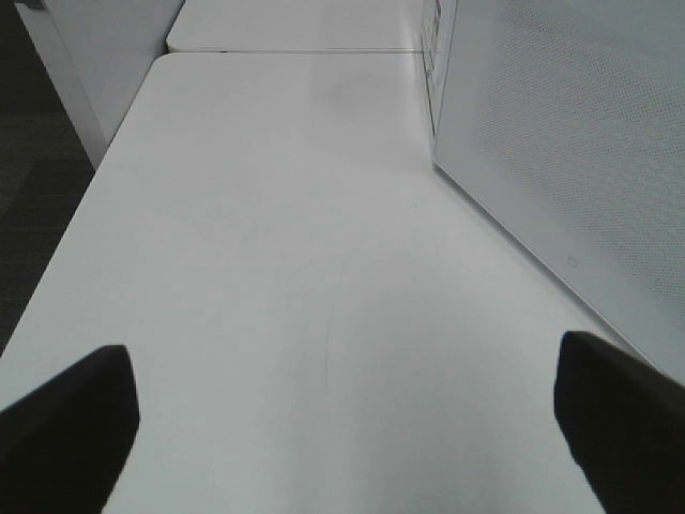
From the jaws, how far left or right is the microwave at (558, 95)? 15.4 centimeters right
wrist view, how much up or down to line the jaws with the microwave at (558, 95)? 3.1 centimeters up
